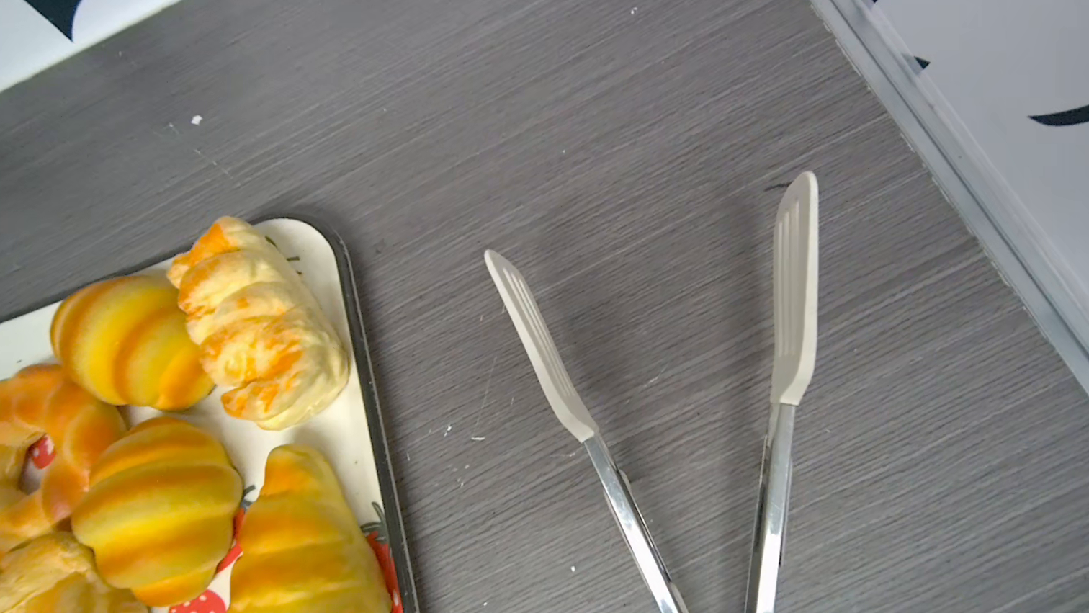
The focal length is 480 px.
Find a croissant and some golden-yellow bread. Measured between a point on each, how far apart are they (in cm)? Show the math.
Croissant: at (276, 357), depth ≈ 24.1 cm
Golden-yellow bread: at (305, 576), depth ≈ 22.1 cm
Difference in the image plane ≈ 9.7 cm
Depth difference = 24.1 − 22.1 = 2.0 cm
Distance = √(difference in the image plane² + depth difference²) = √(9.7² + 2.0²) = 9.9 cm
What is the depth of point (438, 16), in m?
0.334
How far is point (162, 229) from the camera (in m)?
0.326
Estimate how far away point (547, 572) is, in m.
0.247
